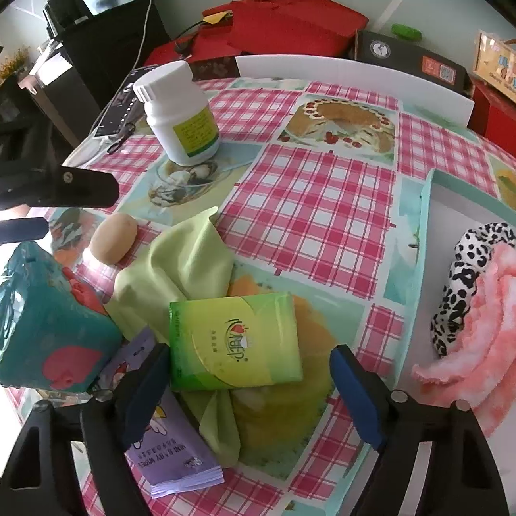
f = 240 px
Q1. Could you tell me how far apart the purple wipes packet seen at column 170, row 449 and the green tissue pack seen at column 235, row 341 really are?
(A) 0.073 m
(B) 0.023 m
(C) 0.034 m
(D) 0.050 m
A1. A

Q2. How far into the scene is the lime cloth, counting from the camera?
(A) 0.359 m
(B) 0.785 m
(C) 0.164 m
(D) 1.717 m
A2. C

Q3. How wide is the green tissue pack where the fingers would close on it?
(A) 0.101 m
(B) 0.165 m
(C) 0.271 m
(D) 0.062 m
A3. D

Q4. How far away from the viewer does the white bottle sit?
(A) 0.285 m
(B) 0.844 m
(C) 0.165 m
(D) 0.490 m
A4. C

